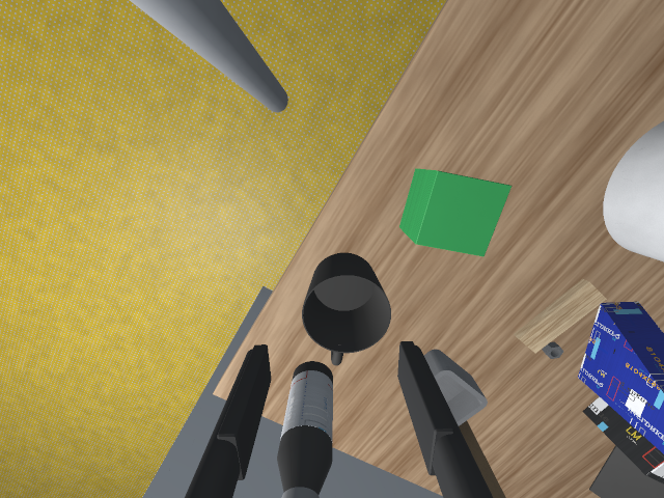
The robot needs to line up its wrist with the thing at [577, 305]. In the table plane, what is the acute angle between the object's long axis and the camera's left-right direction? 50°
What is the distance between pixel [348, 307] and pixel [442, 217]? 0.141m
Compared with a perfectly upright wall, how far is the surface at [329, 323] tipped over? 3°
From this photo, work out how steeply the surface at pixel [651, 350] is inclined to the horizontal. 56°
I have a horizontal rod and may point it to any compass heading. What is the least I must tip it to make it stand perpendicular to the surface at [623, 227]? 1°
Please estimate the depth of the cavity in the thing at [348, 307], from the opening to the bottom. 0.062m
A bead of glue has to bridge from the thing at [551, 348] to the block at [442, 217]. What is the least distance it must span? 0.177m
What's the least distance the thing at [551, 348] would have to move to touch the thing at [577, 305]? 0.007m
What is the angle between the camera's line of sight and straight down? 18°
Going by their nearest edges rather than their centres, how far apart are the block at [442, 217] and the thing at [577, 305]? 0.138m
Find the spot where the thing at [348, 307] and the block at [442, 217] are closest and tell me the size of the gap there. 0.044m
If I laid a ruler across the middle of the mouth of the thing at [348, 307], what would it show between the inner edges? 0.073m
